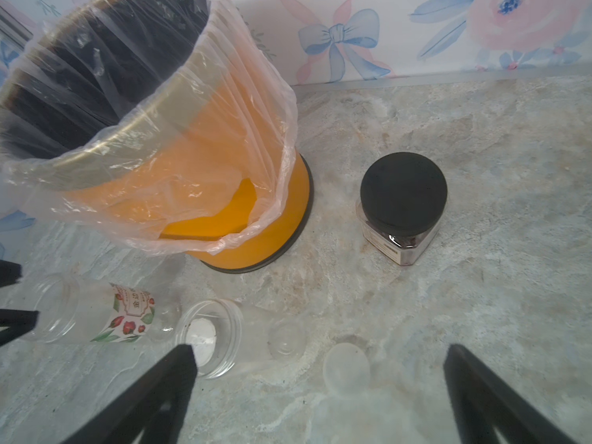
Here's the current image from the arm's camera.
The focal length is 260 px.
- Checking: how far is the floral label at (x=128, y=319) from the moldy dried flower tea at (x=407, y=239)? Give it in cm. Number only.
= 35.2
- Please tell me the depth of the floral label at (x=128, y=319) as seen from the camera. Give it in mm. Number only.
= 334
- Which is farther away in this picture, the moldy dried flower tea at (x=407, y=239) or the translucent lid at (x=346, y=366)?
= translucent lid
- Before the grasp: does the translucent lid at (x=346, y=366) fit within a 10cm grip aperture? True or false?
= True.
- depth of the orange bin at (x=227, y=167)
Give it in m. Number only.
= 0.242
